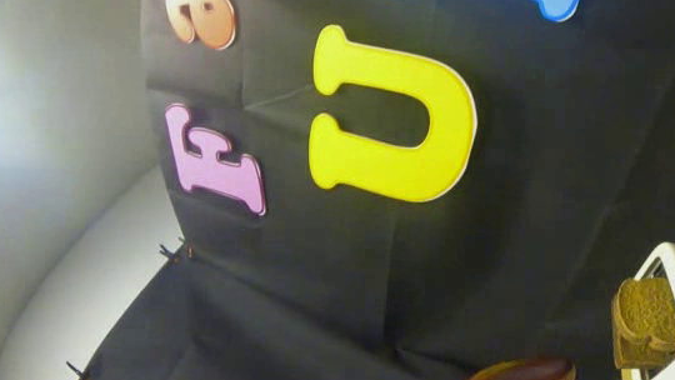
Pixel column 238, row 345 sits 0.958 m from the camera.
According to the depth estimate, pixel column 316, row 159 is 0.773 m from the camera.
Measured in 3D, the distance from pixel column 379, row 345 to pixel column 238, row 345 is 0.371 m.
